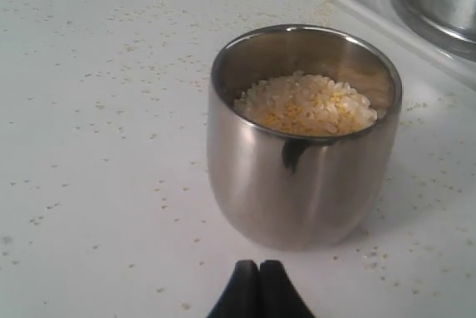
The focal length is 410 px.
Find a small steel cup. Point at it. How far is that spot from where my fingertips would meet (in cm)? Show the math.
Where the fingertips would meet: pixel (258, 290), depth ≈ 12.0 cm
Small steel cup: pixel (292, 191), depth ≈ 14.8 cm
Forward = object depth - fingertip depth = 14.8 - 12.0 = 2.8 cm
Right of the fingertips ≈ 1.3 cm
Down from the fingertips ≈ -2.8 cm
Total distance = √(forward² + right² + down²) = √(2.8² + 1.3² + (-2.8)²) = 4.2 cm
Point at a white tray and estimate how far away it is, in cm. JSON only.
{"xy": [97, 86], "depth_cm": 25.8}
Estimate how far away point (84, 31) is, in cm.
30.0
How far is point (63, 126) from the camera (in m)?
0.233
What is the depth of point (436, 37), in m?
0.290
